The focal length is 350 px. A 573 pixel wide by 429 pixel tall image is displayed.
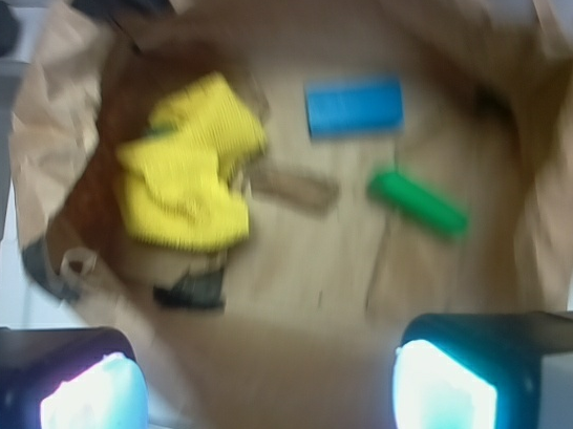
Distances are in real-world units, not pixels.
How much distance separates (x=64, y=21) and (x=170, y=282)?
153 millimetres

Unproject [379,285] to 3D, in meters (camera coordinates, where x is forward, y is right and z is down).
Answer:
(0.236, 0.062, 0.048)

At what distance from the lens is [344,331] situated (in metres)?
0.233

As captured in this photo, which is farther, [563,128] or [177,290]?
[177,290]

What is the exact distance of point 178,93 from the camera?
0.234 m

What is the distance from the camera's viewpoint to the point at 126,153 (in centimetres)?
18.1

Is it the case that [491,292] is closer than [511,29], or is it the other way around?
[511,29]

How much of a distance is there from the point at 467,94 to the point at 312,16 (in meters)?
0.113

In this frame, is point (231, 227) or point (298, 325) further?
point (298, 325)

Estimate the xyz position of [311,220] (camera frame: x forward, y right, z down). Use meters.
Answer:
(0.238, 0.017, 0.004)

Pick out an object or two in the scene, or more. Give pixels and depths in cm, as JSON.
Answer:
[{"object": "bag", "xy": [293, 274], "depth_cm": 23.7}, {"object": "yellow cloth", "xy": [188, 170], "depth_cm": 18.3}, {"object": "green block", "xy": [418, 202], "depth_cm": 21.1}, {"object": "brown strip", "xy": [297, 190], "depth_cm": 23.0}, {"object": "blue block", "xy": [353, 107], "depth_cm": 22.7}]

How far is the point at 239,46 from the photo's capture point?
0.759 feet

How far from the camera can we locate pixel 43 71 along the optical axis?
0.126 metres

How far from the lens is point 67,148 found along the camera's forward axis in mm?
133

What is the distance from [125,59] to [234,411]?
22.1cm

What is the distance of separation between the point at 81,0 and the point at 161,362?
13.9 centimetres

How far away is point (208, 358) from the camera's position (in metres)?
0.191

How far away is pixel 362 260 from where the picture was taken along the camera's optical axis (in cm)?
23.8
